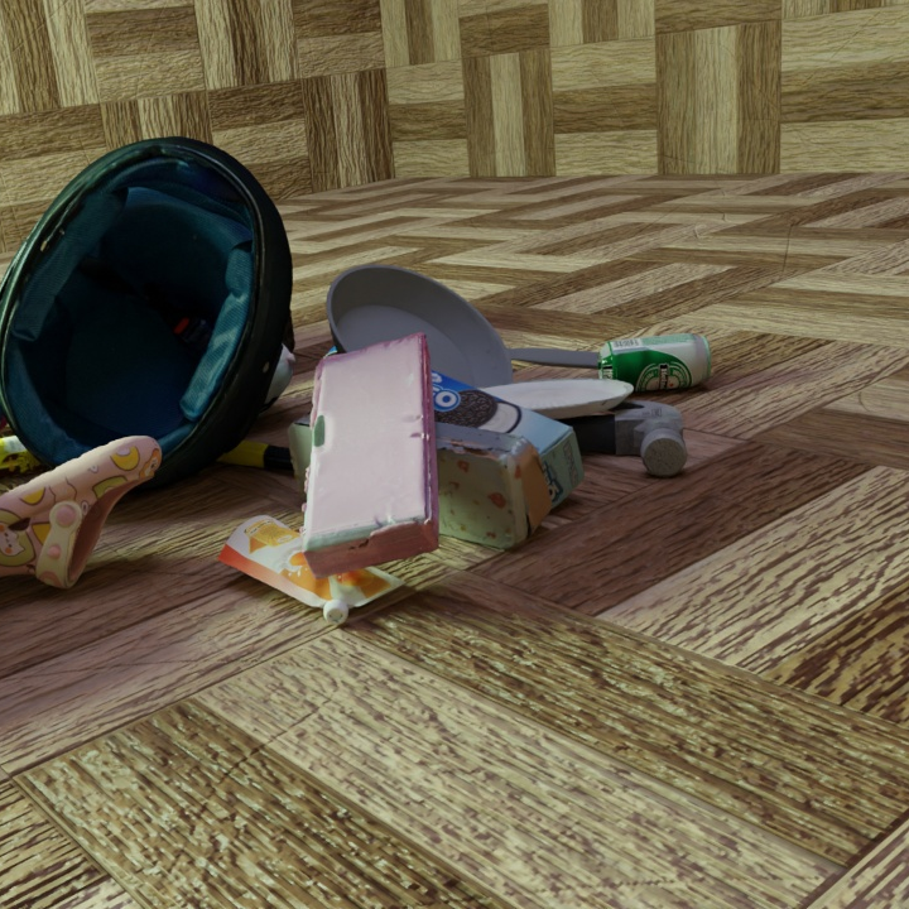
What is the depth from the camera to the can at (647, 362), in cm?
113.6
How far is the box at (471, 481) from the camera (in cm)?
87.9
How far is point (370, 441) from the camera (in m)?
0.801
